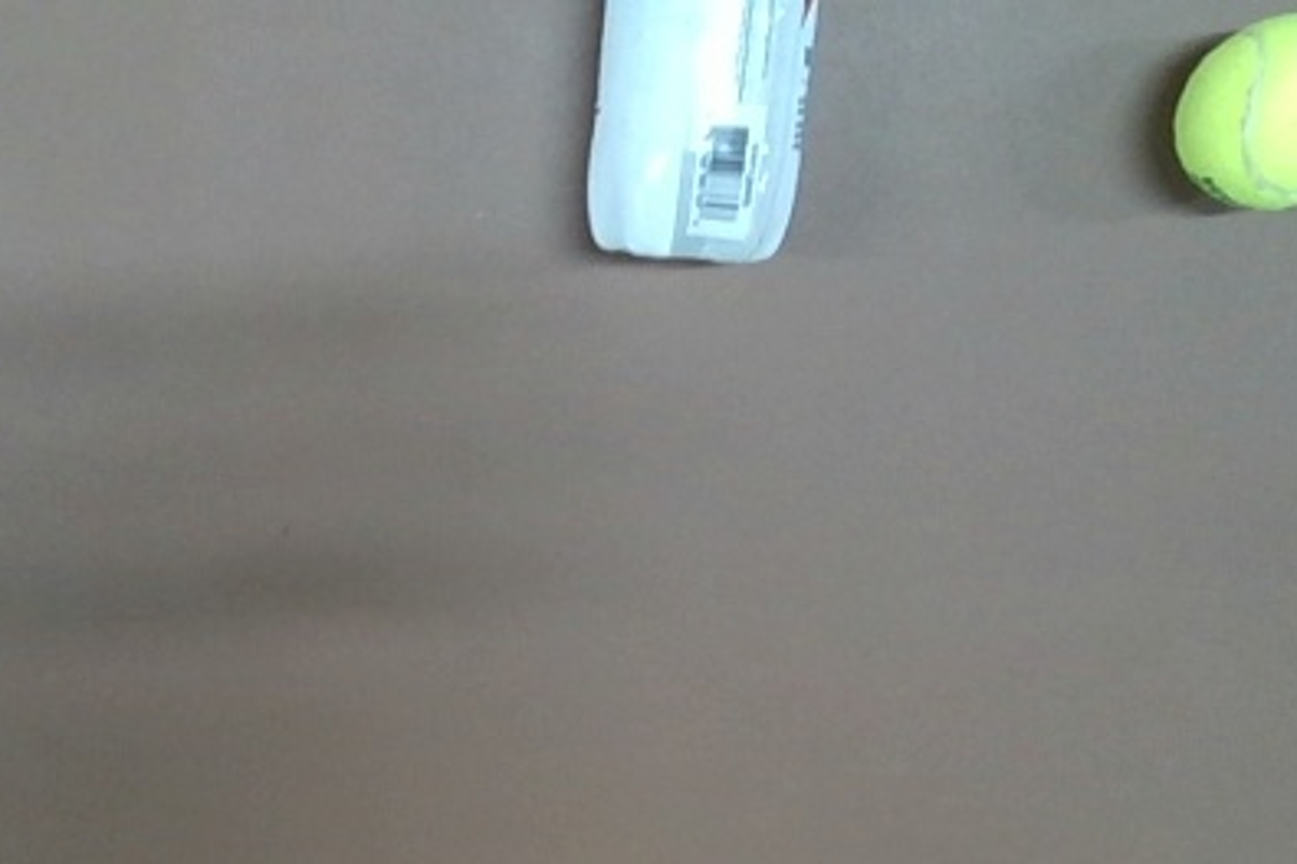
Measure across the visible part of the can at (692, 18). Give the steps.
True size ≈ 7.0 cm
Edge pixels: (606, 9), (815, 33)
Size in the image = √((815 − 606)² + (33 − 9)²) = 210 px
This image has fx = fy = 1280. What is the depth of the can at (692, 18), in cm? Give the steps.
Distance = focal length × true size / size in the image = 1280 × 7.0 / 210 = 42.7 cm
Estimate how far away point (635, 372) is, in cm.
52.3
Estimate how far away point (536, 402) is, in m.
0.528
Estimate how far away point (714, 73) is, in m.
0.420
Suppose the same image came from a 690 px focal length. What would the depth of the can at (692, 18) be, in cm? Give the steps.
Distance = focal length × true size / size in the image = 690 × 7.0 / 210 = 23.0 cm
